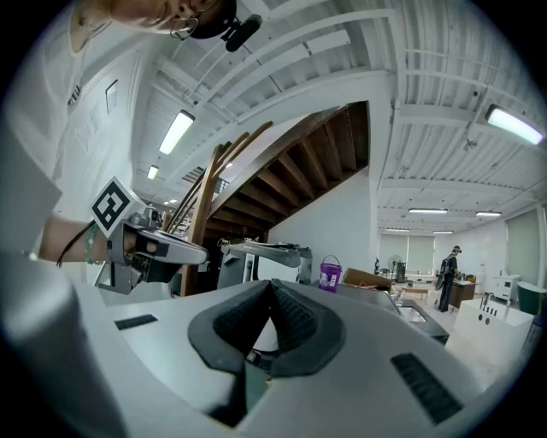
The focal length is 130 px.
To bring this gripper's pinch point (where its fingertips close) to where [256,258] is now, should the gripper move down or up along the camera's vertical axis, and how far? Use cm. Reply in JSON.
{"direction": "down", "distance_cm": 27.8}

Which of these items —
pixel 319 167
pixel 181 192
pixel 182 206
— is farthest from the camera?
pixel 181 192

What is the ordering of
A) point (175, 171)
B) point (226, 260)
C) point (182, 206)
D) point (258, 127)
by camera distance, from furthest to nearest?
point (175, 171) → point (182, 206) → point (258, 127) → point (226, 260)

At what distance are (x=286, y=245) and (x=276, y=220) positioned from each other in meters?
1.316

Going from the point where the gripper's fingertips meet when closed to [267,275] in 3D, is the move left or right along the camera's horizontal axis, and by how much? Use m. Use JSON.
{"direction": "left", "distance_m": 0.052}

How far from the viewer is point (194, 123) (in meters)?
1.523

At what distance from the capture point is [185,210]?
2.244 meters

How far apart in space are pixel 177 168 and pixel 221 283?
329.9 cm

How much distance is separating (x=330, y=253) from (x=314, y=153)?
4.898ft

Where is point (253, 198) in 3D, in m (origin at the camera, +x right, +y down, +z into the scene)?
(-0.275, -0.228, 1.615)

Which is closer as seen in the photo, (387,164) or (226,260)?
(226,260)

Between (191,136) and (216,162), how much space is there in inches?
35.56

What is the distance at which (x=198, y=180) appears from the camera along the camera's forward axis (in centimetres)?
191.1

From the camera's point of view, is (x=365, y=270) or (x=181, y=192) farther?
(x=181, y=192)

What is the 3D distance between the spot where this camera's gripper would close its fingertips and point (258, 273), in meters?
0.910

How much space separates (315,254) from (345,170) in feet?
4.870

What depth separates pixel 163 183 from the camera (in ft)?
12.239

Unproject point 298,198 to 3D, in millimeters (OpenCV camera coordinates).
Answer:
(406, -307, 2170)

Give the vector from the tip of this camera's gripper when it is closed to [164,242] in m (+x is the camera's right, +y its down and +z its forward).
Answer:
(-0.150, -0.015, 0.041)

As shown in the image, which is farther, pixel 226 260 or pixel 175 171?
pixel 175 171

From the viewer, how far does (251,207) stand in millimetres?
1907

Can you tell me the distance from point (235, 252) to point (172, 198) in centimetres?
535.9

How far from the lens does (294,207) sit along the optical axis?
7.546 ft

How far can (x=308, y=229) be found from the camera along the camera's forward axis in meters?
2.144

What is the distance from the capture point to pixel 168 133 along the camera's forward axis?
50.24 inches

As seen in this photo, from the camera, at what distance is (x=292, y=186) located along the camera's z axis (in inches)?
71.93

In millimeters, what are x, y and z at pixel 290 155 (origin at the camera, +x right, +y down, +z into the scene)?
(174, -696, 1392)
